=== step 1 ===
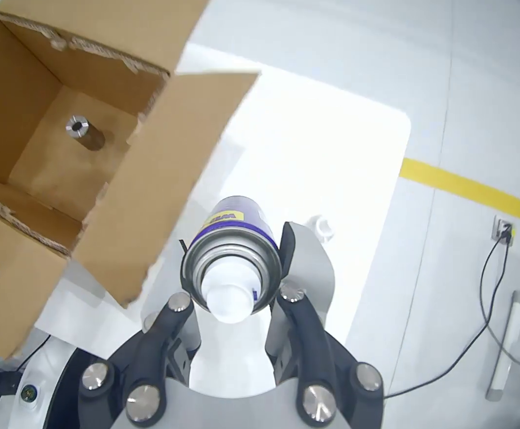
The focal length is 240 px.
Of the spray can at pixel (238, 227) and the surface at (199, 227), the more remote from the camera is the surface at (199, 227).
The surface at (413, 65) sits one hundred twenty-three centimetres from the camera.
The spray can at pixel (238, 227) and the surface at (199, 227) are thirty-one centimetres apart.
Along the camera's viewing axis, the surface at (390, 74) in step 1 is one hundred twenty-one centimetres out.
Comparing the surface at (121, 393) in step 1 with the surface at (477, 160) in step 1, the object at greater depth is the surface at (477, 160) in step 1.
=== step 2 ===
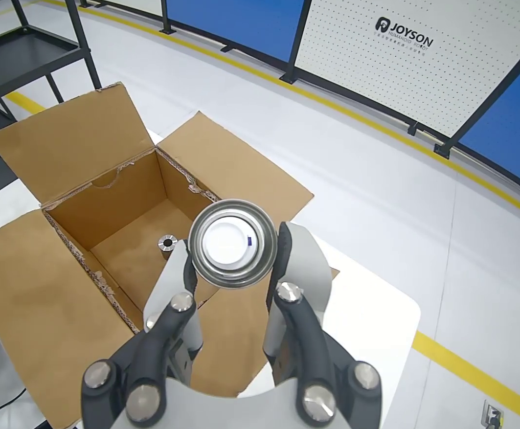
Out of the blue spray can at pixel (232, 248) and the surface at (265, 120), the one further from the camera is the surface at (265, 120).
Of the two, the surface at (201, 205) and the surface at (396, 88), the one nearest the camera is the surface at (201, 205).
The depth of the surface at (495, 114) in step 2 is one hundred seventy-five centimetres.
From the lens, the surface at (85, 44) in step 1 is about twenty-eight centimetres away.
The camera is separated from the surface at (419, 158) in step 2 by one hundred ninety-three centimetres.
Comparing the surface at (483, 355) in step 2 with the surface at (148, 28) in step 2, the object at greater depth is the surface at (148, 28) in step 2.
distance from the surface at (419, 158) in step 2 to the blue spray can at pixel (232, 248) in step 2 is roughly two hundred twenty-seven centimetres
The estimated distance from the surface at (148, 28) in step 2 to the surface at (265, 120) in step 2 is one hundred ninety-six centimetres.
